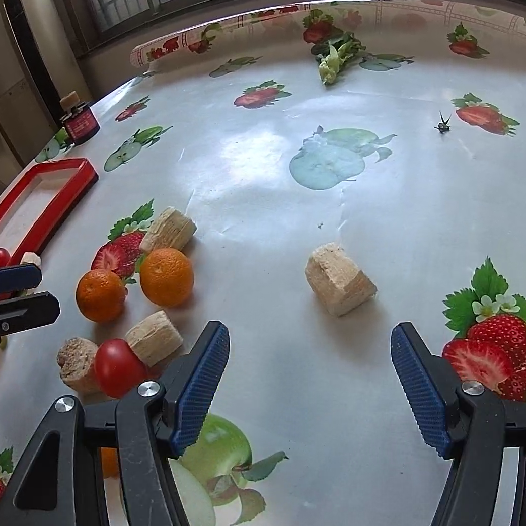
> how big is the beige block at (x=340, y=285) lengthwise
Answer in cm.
3.5 cm.
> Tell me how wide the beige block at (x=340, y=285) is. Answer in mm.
25 mm.
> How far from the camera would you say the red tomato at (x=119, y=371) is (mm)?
127 mm.
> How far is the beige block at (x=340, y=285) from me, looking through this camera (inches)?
5.6 in.
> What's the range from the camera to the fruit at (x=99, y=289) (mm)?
159 mm.
